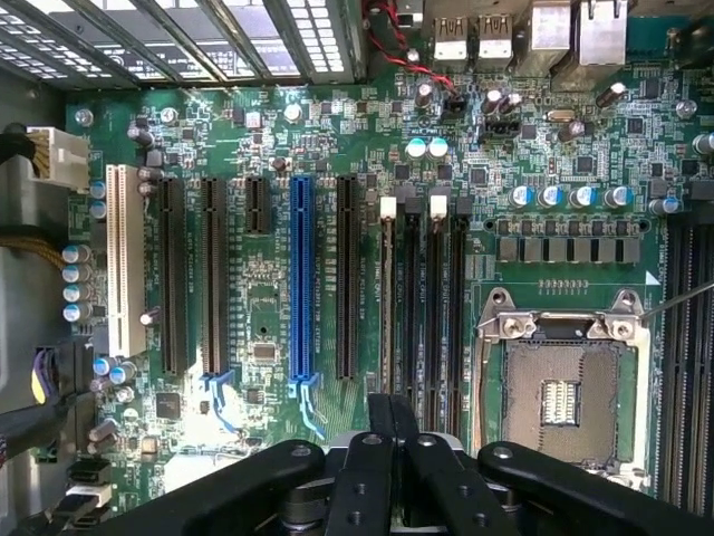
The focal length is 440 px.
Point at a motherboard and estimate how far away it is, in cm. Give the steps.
Pixel: (310, 248)
Opposite edges: (69, 276), (667, 256)
Apparent size = √((667 - 69)² + (276 - 256)²) = 598 px
Physical size ≈ 26.9 cm
Distance from the camera = focal length · physical size / apparent size = 440 · 26.9 / 598 = 19.8 cm
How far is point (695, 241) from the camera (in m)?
0.187
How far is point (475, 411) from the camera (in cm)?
19.8
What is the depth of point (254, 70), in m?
0.186
